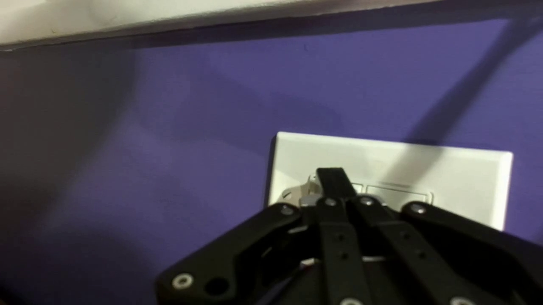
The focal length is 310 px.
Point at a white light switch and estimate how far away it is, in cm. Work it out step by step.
Location: (390, 167)
Opposite edges: (270, 165), (508, 191)
Size in the image = sqrt((508 - 270)^2 + (191 - 165)^2) = 239 px
True size ≈ 12.6 cm
Depth = focal length * true size / size in the image = 310 * 12.6 / 239 = 16.3 cm
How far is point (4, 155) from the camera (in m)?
0.402
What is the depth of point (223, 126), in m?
0.227
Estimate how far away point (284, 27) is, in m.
0.203
